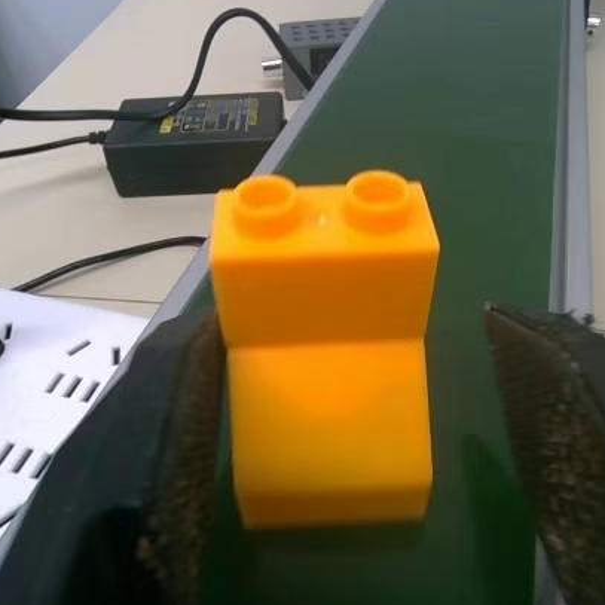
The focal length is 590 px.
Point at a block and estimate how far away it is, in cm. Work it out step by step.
Pixel: (320, 268)
Opposite edges: (322, 186), (336, 524)
Apparent size = √((336 - 322)² + (524 - 186)²) = 338 px
Physical size ≈ 5.5 cm
Distance = focal length · physical size / apparent size = 590 · 5.5 / 338 = 9.6 cm
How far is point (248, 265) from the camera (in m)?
0.088
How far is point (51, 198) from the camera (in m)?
0.317
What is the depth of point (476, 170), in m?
0.175
